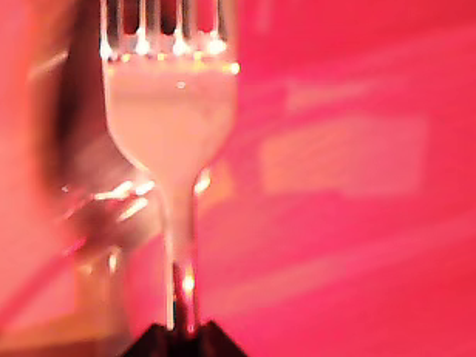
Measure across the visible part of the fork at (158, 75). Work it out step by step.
Actual span ≈ 2.6 cm
Endpoints: (104, 75), (237, 75)
Span in the image = 237 - 104 = 133 px
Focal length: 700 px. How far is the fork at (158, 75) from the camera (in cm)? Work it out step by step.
Distance from the camera = focal length * actual span / span in the image = 700 * 2.6 / 133 = 13.7 cm
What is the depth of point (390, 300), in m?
0.182
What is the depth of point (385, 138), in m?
0.183
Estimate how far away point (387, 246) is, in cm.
18.2
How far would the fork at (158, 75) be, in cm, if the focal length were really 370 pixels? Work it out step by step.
Distance from the camera = focal length * actual span / span in the image = 370 * 2.6 / 133 = 7.2 cm
